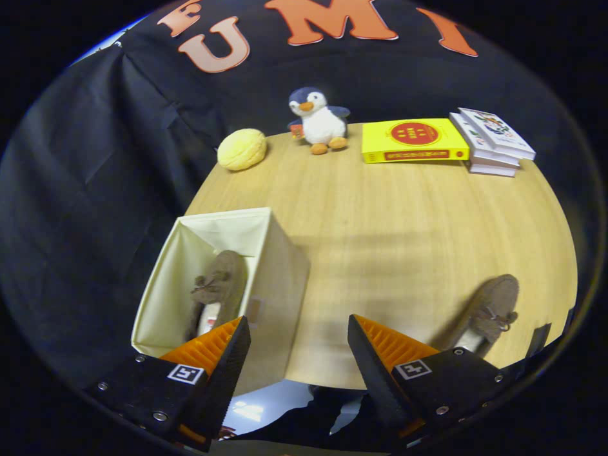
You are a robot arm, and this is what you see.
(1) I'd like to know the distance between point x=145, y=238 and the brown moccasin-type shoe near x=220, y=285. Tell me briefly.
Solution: Straight line: 29.0 inches.
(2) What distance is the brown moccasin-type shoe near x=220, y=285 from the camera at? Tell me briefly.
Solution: Around 12.3 inches.
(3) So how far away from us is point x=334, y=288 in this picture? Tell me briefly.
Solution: 13.2 inches from the camera.
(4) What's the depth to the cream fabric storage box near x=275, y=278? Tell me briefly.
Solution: 9.7 inches from the camera.
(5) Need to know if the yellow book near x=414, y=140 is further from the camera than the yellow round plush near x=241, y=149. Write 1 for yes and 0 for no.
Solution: 0
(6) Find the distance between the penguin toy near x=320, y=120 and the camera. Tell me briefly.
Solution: 19.9 inches.
